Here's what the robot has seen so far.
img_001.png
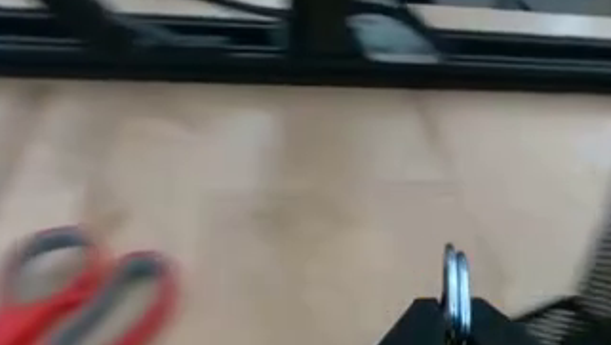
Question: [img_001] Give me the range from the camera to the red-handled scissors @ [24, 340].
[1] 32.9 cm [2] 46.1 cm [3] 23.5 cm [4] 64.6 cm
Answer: [3]

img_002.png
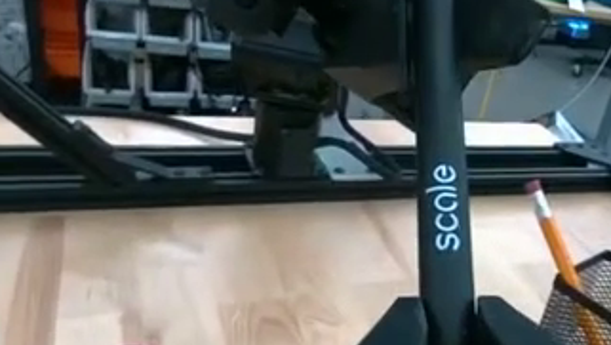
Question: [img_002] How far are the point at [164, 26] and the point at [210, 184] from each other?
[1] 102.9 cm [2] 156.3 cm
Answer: [2]

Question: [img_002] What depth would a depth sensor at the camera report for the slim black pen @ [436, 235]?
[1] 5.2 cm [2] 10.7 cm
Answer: [2]

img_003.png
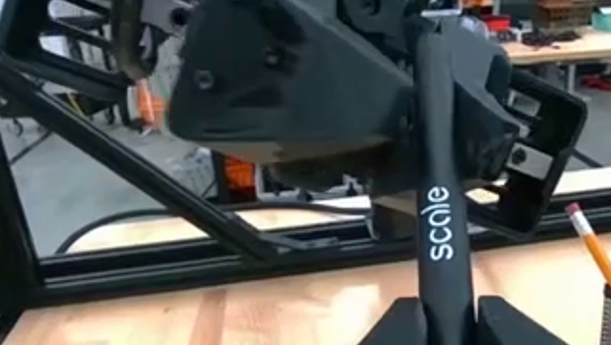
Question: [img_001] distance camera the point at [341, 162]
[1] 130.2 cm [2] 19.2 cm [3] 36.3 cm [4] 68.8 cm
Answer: [3]

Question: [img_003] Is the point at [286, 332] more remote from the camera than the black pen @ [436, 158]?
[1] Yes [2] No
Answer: [1]

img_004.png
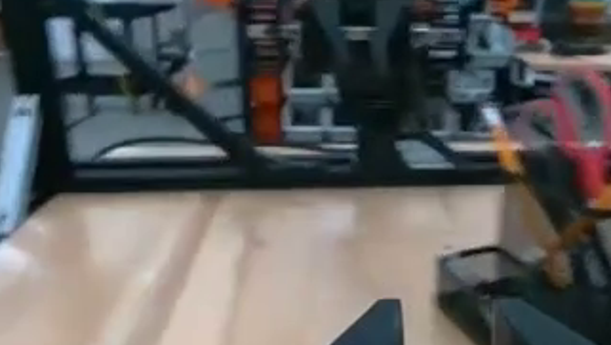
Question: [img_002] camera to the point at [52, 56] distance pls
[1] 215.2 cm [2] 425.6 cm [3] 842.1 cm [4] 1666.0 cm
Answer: [1]

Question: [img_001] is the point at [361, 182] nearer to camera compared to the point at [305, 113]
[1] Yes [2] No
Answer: [1]

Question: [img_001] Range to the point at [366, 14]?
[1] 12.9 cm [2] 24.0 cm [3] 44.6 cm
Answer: [3]

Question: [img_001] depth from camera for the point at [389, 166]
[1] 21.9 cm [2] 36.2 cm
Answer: [2]

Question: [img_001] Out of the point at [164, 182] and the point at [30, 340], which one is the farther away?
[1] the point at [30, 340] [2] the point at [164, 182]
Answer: [2]

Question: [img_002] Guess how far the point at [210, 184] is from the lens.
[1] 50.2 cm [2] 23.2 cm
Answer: [1]

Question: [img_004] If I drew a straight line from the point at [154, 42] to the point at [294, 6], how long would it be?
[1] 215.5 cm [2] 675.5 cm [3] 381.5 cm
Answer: [3]

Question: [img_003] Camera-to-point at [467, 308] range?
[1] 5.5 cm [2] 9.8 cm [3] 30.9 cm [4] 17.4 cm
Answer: [2]

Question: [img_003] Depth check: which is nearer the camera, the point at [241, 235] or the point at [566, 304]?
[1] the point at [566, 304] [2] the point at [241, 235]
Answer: [1]

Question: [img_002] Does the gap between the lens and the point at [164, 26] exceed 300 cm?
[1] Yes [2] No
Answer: [2]

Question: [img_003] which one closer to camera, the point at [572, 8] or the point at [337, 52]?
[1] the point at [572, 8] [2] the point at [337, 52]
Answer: [2]

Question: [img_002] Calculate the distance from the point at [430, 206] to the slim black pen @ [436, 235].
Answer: 0.6 cm

